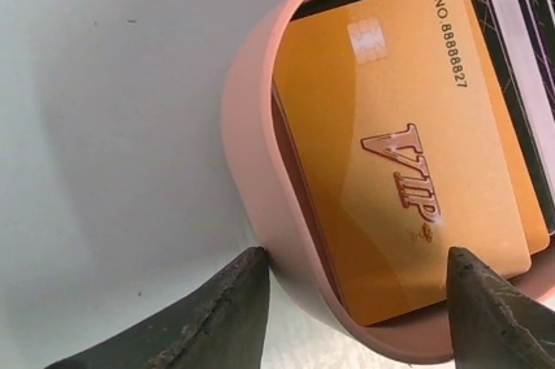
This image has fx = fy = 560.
To fix the centring error on the card seen at (385, 92), should the camera be rotated right or left?
right
Suppose the photo fades out column by column, beginning on the left. Is the card seen at (385, 92) gone before the middle of the picture?
no
